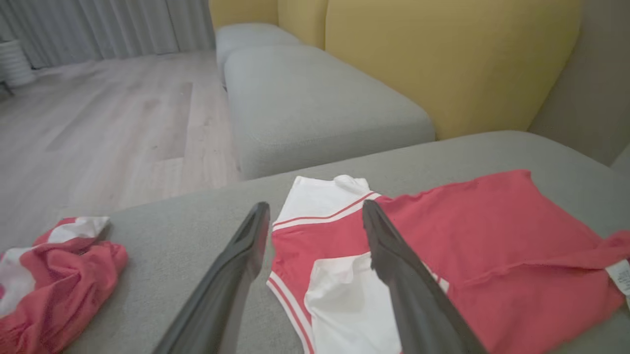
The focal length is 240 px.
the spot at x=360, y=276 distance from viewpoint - 10 inches
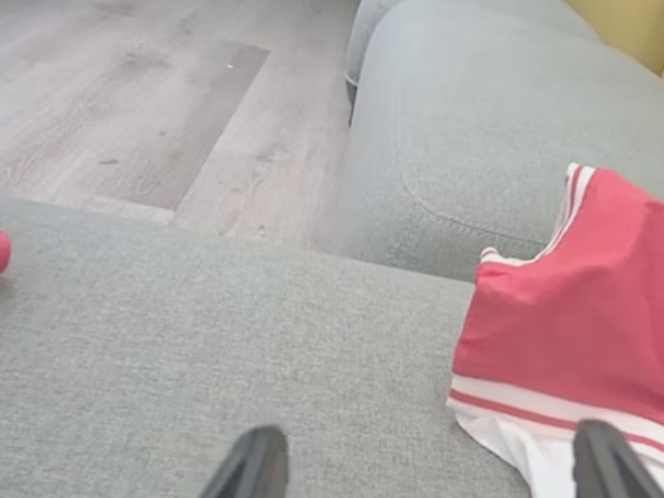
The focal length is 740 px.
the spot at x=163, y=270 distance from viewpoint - 15 inches
